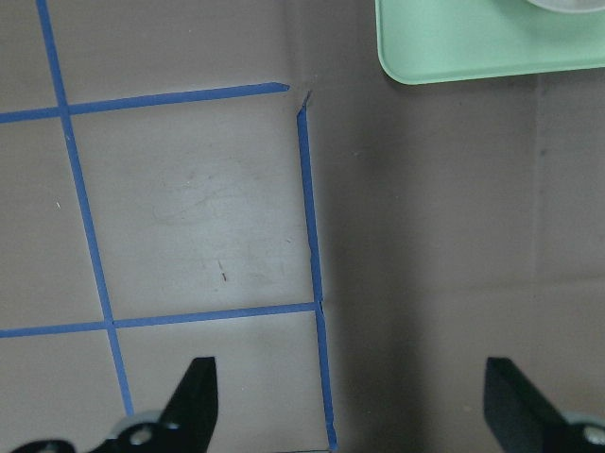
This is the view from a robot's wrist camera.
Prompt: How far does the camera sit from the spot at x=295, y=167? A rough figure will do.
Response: 453 mm.

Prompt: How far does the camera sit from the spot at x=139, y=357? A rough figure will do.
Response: 497 mm.

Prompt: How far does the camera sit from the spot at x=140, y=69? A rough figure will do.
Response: 432 mm.

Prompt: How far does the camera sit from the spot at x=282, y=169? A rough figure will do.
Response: 453 mm.

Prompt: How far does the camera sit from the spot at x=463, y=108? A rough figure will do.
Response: 442 mm.

